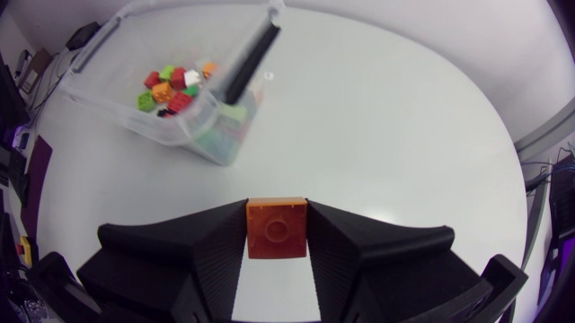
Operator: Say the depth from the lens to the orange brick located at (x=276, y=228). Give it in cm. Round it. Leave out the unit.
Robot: 9
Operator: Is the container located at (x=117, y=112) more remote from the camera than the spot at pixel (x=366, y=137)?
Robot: no
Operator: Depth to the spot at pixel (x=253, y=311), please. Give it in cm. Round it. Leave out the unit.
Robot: 21
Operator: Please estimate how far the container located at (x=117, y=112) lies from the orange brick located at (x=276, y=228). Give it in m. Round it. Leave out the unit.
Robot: 0.15
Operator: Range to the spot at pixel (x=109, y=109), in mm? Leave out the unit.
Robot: 127
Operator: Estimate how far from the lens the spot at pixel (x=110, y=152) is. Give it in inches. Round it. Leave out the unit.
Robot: 12
